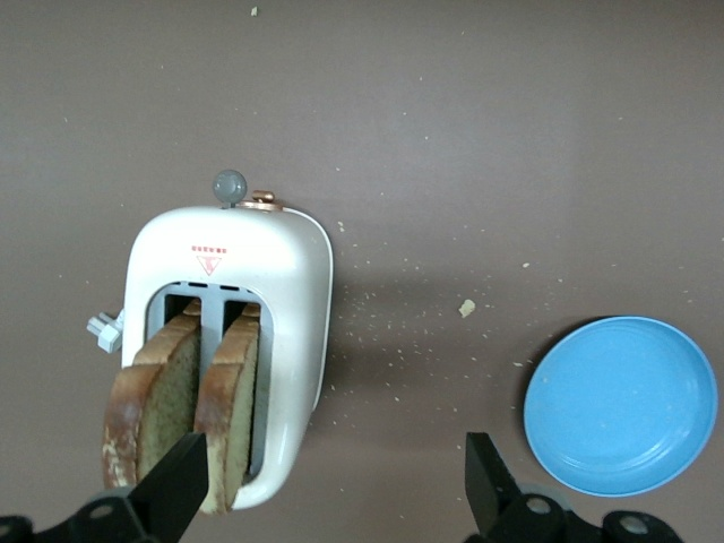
Looking through the camera, the spot at pixel x=705, y=50 is about 17 inches away.
The segment joining the spot at pixel x=476, y=26 and the spot at pixel x=622, y=97 has a length of 6 inches.
The distance between the lens and the spot at pixel x=476, y=26 is 17 inches.
The straight-line distance between the spot at pixel x=454, y=130 and the spot at pixel x=627, y=334 is 11 inches.
Taking depth into account, the spot at pixel x=705, y=50 and the spot at pixel x=703, y=449 are 16 inches apart.
From the viewpoint of this photo, the spot at pixel x=454, y=130 is 17 inches away.
